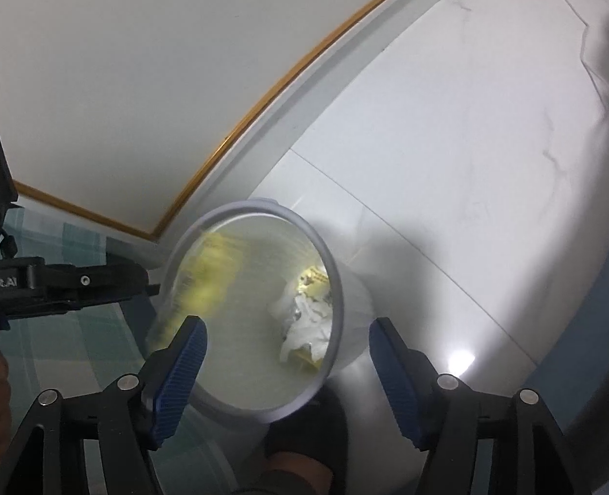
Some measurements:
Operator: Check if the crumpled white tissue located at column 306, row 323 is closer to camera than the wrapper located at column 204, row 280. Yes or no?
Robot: no
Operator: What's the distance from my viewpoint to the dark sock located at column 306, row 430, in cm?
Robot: about 36.4 centimeters
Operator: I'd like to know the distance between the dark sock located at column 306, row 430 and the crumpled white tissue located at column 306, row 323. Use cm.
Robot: about 15.7 centimeters
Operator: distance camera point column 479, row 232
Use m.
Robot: about 0.377 meters
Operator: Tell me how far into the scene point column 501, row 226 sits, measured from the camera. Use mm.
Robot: about 363 millimeters
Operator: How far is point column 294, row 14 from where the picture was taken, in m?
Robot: about 0.348 meters
